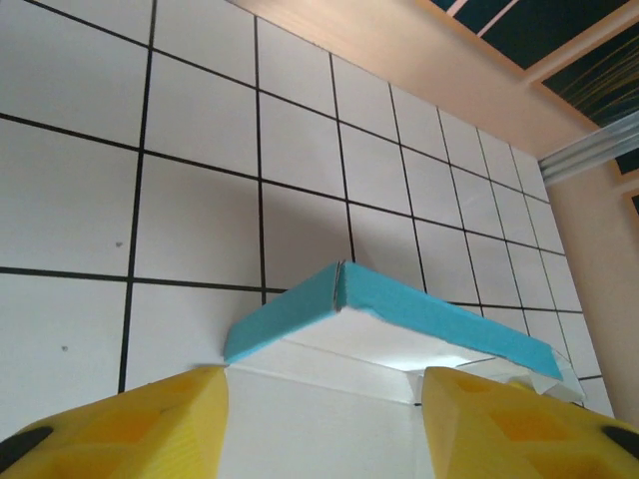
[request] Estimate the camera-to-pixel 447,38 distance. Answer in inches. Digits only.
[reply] 18.4
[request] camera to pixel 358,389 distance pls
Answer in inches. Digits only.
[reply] 13.4
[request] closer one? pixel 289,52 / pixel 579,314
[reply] pixel 289,52
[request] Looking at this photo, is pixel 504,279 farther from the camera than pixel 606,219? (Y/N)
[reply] N
